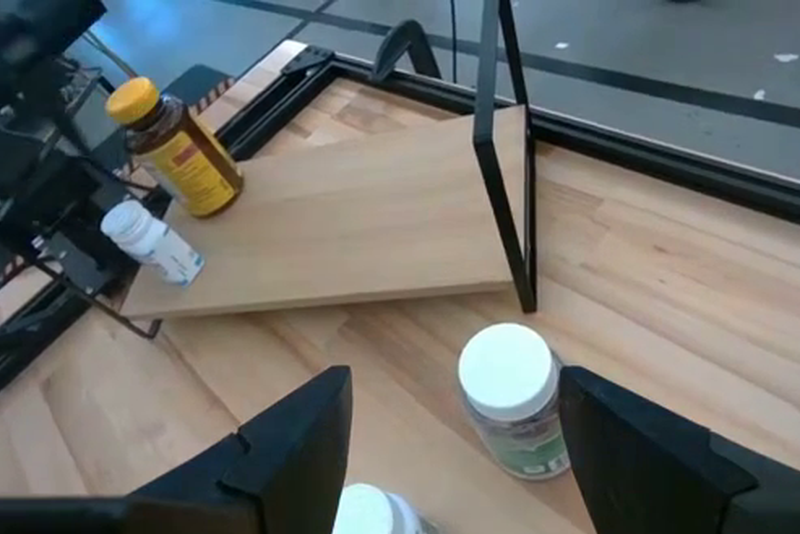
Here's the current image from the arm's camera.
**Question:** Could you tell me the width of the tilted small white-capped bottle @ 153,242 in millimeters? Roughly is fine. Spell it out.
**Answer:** forty-two millimetres

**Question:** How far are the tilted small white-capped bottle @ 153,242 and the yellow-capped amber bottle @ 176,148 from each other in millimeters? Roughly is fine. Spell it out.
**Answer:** ninety-three millimetres

